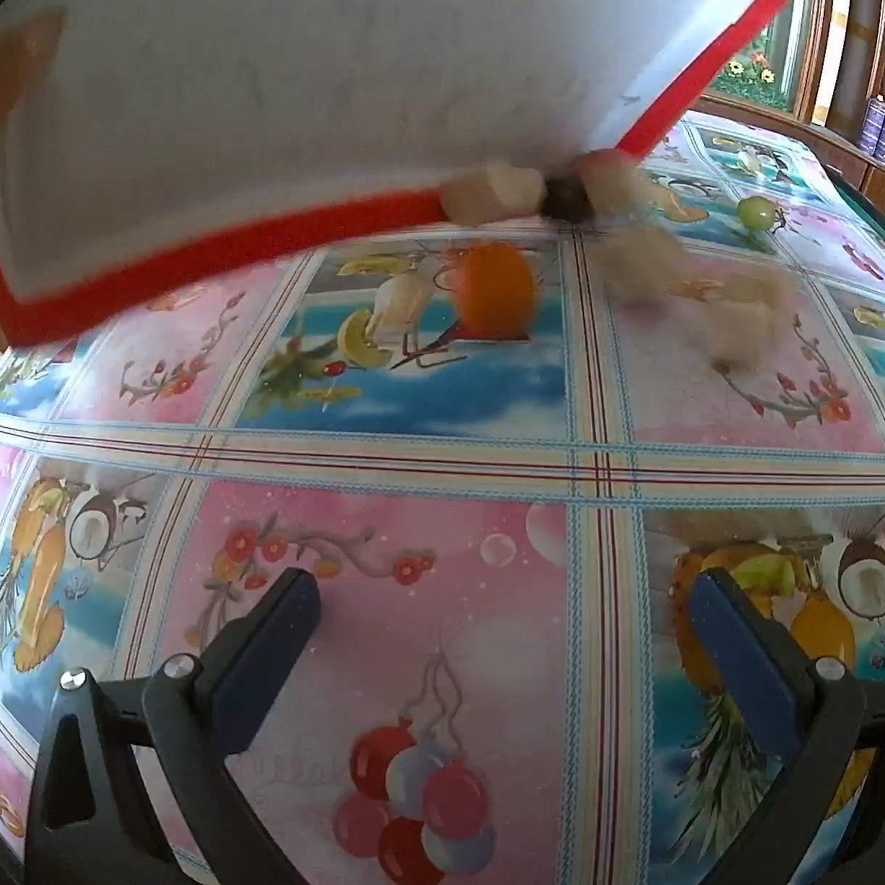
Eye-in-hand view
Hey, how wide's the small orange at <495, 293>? 3.2 centimeters
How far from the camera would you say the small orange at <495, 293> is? 15.6 centimeters
